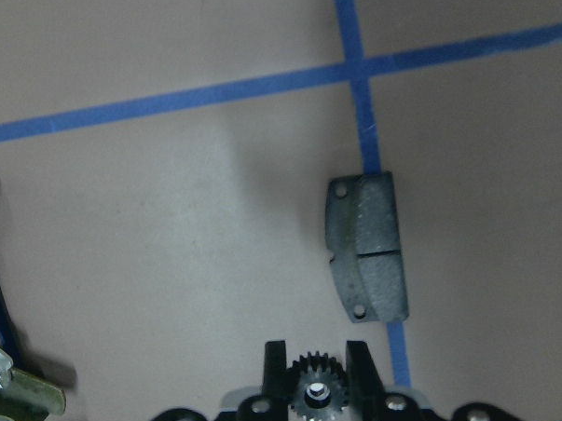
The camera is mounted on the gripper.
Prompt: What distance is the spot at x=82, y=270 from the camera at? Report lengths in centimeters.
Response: The camera is 26.1 centimeters from the spot at x=82, y=270.

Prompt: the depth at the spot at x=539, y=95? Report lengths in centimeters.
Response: I'd estimate 22.7 centimeters.

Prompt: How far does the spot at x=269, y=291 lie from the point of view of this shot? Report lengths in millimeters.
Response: The depth is 260 millimeters.

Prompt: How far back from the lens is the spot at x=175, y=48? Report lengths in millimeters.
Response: It's about 230 millimeters away.

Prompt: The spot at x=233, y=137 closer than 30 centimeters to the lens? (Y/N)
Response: Y.

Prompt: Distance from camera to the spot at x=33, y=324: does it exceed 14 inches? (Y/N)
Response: N.

